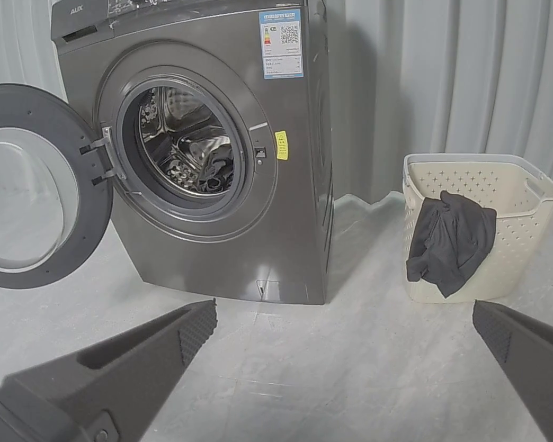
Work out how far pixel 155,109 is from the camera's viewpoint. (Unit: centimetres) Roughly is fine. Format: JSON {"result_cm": 83}
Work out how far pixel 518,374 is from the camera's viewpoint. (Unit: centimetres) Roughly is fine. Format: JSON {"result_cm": 6}
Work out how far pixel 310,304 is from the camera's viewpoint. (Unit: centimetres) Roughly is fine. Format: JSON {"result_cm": 76}
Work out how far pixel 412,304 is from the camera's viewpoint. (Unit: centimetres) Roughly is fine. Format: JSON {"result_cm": 71}
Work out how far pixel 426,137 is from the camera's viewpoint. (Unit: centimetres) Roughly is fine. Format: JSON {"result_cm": 90}
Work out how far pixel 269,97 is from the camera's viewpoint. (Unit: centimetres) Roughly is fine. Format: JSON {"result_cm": 44}
